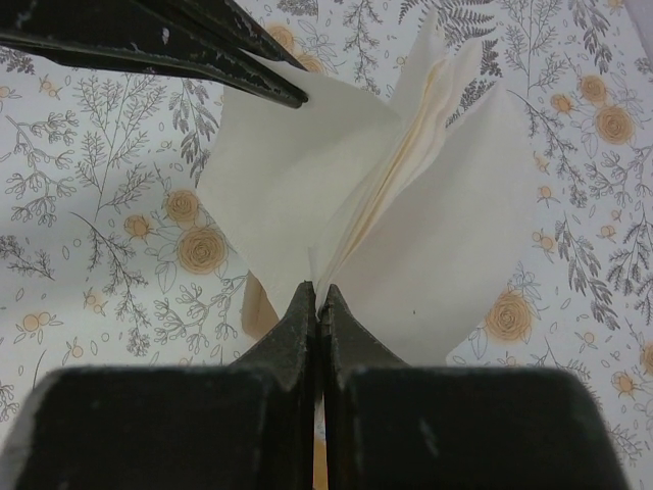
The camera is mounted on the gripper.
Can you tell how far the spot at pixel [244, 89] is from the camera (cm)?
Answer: 11.1cm
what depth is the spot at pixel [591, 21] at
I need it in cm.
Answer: 40.1cm
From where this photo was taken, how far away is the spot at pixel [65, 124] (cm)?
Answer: 33.3cm
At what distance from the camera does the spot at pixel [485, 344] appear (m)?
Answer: 0.338m
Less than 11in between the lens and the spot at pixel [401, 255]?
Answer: Yep
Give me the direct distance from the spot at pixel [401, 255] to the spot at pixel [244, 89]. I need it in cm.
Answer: 8.0cm
